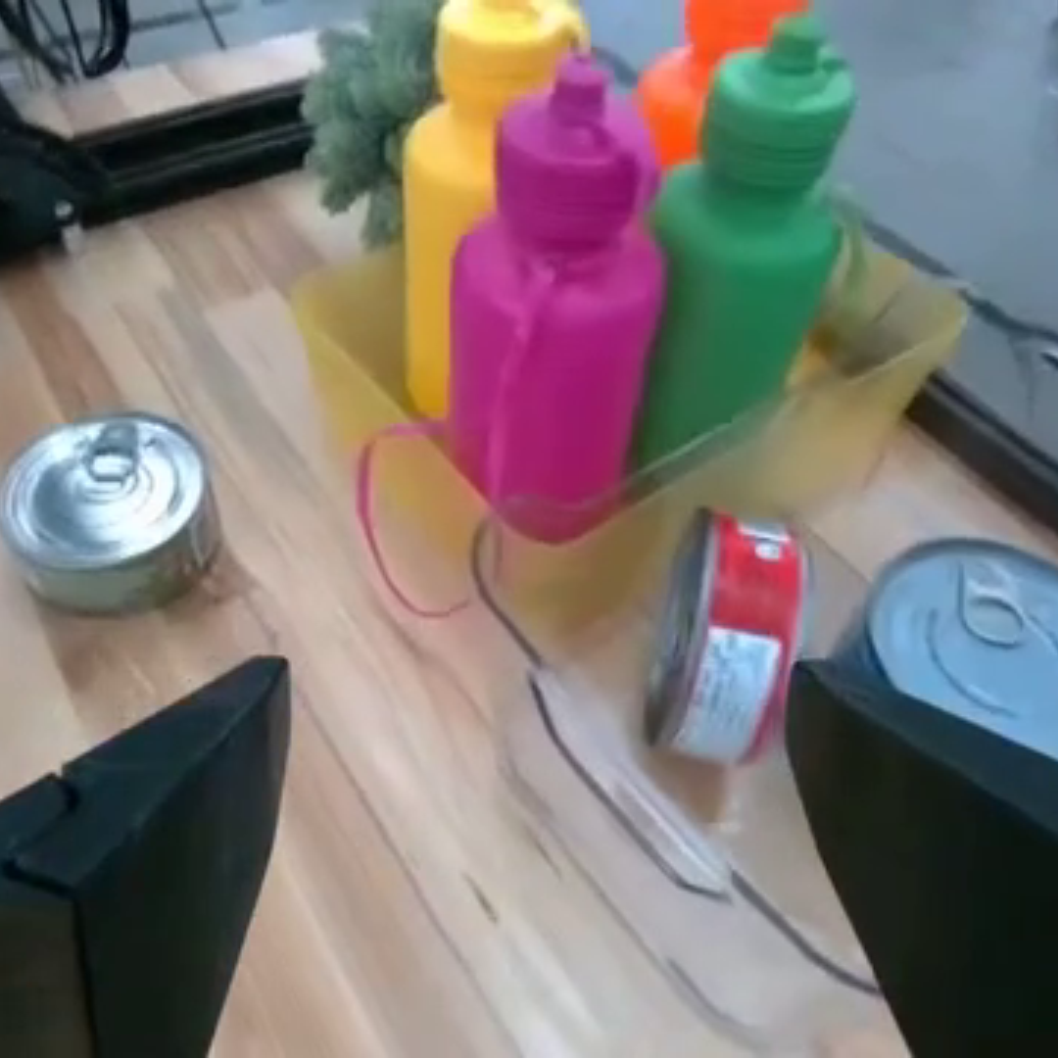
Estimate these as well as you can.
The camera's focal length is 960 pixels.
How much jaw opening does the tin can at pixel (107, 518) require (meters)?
0.079 m
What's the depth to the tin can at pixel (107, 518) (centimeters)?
37.5 cm
